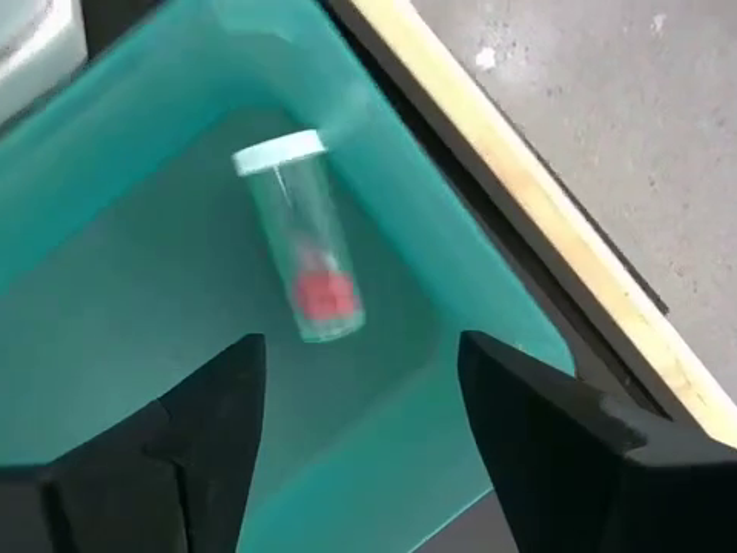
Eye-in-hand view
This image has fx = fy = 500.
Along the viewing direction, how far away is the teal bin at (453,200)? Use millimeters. approximately 107 mm
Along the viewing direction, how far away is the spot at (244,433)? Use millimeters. approximately 84 mm
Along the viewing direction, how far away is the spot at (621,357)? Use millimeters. approximately 176 mm
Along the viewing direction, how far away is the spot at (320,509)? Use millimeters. approximately 157 mm
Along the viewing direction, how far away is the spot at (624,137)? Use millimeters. approximately 1005 mm
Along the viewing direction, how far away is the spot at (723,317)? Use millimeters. approximately 1095 mm
